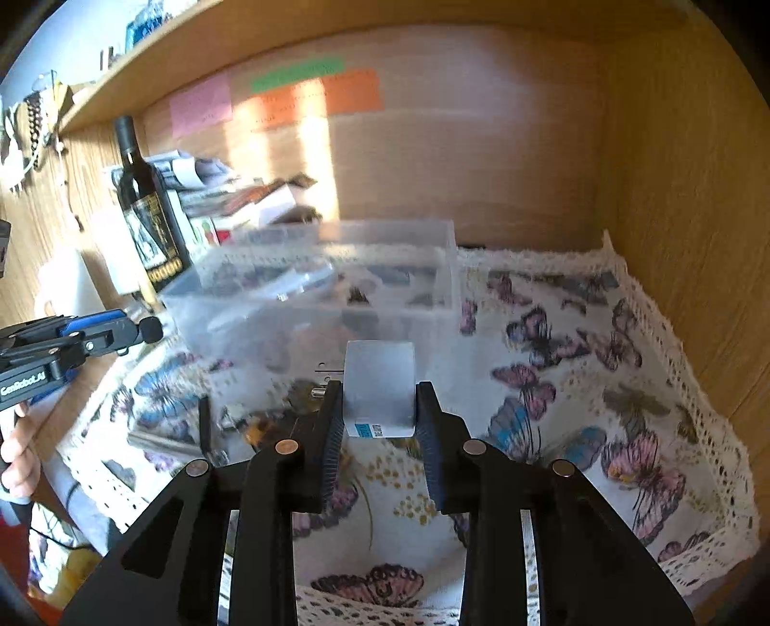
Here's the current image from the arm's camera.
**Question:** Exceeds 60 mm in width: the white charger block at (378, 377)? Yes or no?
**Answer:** No

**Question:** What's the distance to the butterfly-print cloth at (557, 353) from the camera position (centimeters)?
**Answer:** Around 22.2 cm

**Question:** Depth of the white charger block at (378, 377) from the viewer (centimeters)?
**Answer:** Around 11.4 cm

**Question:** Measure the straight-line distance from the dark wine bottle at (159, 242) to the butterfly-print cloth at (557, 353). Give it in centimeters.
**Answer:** Around 46.6 cm

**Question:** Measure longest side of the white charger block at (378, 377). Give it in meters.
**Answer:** Around 0.039 m

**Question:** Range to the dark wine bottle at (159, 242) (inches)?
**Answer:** Around 11.8 in

